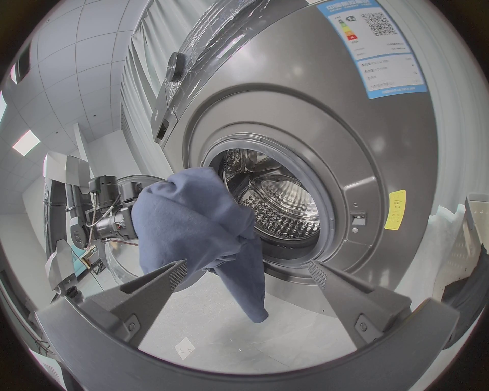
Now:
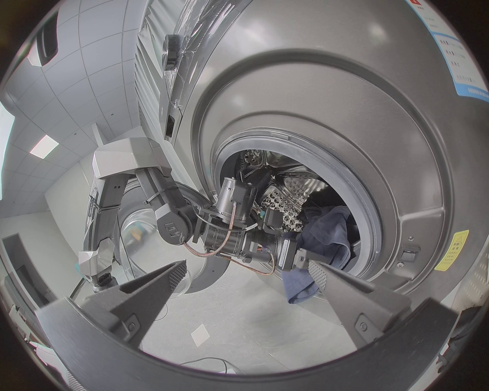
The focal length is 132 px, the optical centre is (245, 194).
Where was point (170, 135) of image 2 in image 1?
[161, 138]
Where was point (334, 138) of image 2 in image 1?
[289, 139]
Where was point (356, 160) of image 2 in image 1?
[304, 152]
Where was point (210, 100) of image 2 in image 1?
[204, 111]
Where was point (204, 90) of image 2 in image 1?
[200, 103]
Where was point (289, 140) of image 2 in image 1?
[261, 141]
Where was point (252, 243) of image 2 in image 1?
moved
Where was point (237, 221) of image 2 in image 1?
moved
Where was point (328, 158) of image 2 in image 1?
[286, 152]
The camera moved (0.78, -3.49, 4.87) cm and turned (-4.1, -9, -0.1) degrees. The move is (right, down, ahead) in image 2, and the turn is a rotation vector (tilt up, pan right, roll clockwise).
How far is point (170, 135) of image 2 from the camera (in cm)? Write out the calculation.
Same point in image 1: (161, 138)
Lens distortion: too large to triangulate
Depth by eye ≈ 33.4 cm
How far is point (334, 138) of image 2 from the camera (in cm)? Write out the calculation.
Same point in image 1: (289, 139)
Lens distortion: too large to triangulate
Depth by eye ≈ 8.8 cm
